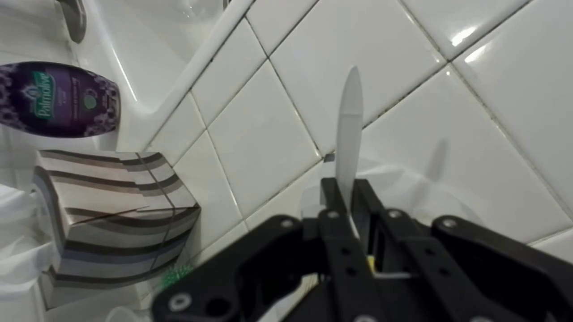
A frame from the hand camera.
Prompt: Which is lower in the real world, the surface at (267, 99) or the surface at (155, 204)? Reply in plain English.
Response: The surface at (267, 99) is lower.

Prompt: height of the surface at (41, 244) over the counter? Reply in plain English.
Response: Its height is 13.8 cm.

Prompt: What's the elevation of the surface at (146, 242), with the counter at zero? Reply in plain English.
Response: Its height is 5.6 cm.

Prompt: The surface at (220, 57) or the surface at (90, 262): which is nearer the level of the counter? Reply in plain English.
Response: It's the surface at (220, 57).

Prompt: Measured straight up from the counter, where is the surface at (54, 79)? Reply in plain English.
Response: Its height is 8.6 cm.

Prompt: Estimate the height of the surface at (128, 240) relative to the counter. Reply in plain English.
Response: Its height is 7.6 cm.

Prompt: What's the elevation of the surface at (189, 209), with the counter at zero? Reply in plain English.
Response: It's 1.7 cm up.

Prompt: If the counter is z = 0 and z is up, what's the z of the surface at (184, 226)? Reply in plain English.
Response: It's 1.5 cm up.

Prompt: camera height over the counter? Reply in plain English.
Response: The camera is at 22.7 cm.

